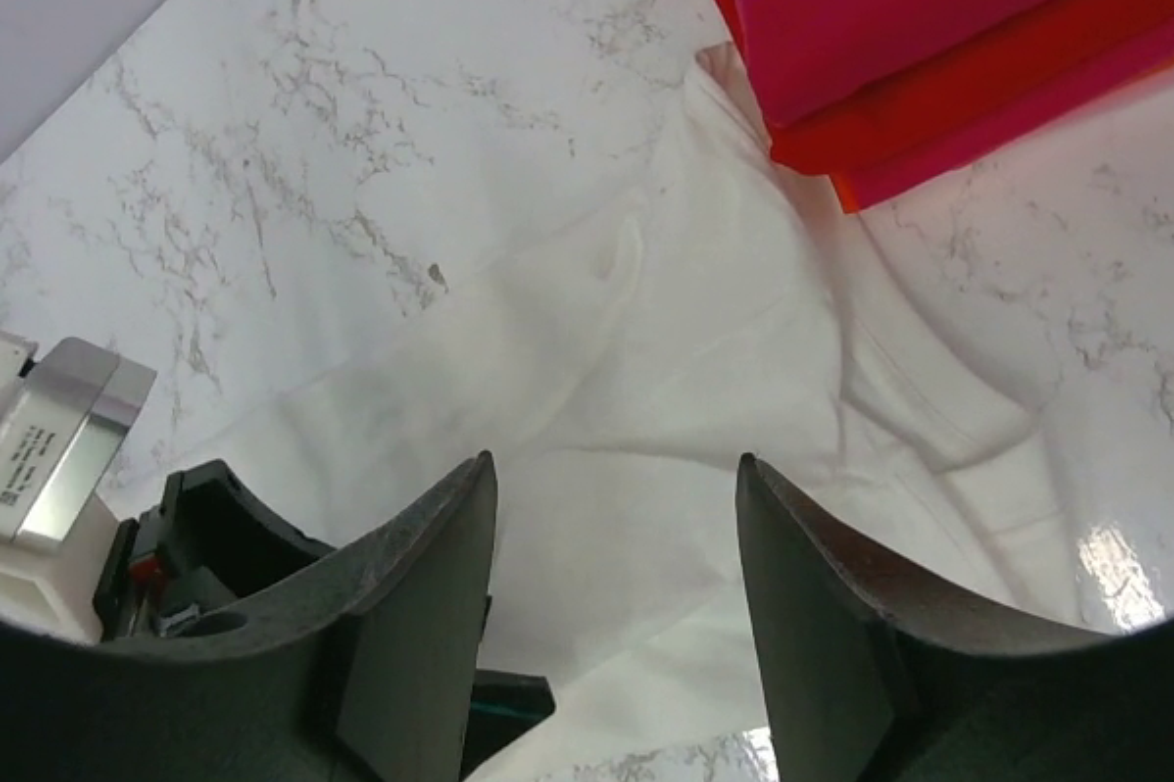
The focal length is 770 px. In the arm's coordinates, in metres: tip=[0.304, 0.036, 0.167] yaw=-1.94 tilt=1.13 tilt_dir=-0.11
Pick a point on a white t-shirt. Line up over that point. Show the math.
White t-shirt: pixel (647, 351)
Where the gripper would land: (815, 501)
Gap right in the image: about -0.066 m
Gap up in the image: about 0.063 m
Image right, in the arm's axes = (cos(yaw), sin(yaw)) = (cos(-1.94), sin(-1.94)) = (-0.361, -0.933)
Image up, in the arm's axes = (-sin(yaw), cos(yaw)) = (0.933, -0.361)
Move = gap right * image right + gap up * image up = -0.066 * (-0.361, -0.933) + 0.063 * (0.933, -0.361) = (0.083, 0.039) m
Goal = tip + move = (0.304, 0.036) + (0.083, 0.039) = (0.387, 0.075) m
Distance to move = sqrt(0.083^2 + 0.039^2) = 0.092 m
Already lined up (within 0.02 m)? 0.092 >= 0.02, so no
